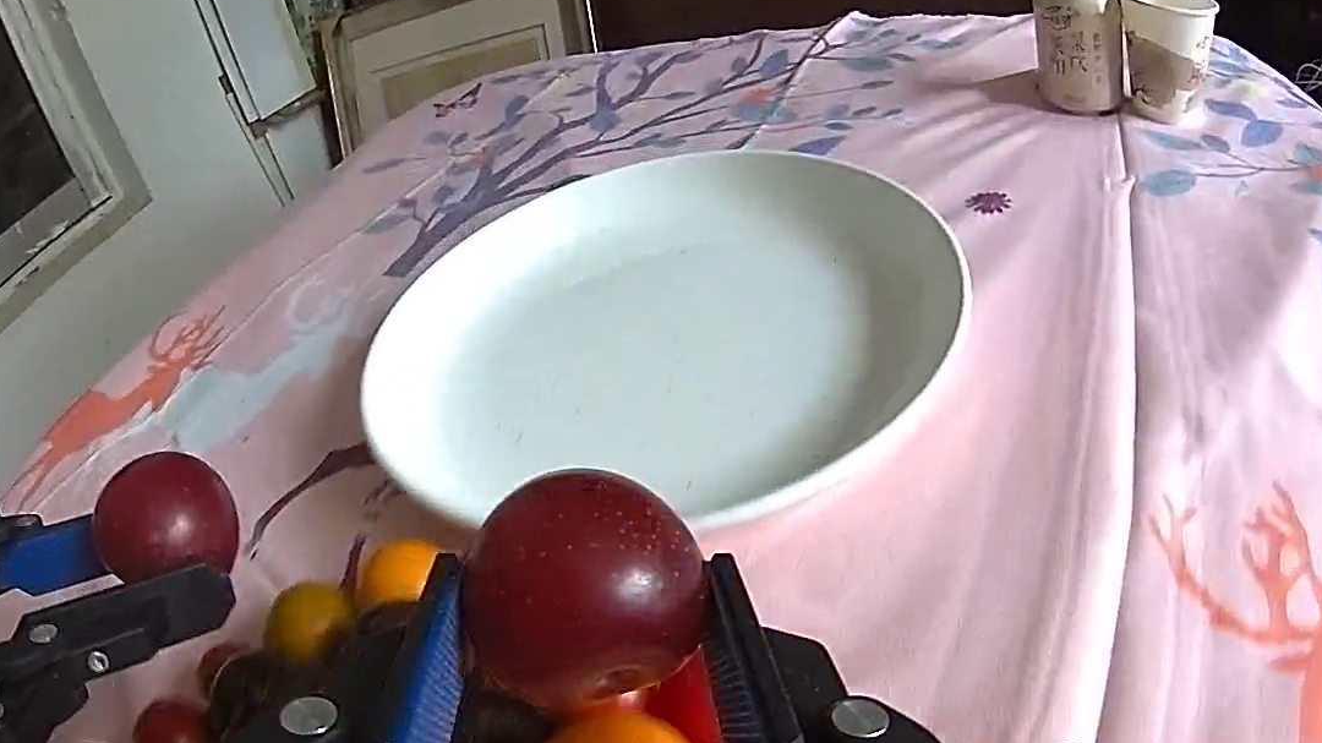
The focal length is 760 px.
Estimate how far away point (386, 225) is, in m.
0.55
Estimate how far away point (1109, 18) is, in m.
0.36
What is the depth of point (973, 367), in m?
0.27
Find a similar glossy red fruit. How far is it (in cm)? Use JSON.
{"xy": [590, 580], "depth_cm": 10.3}
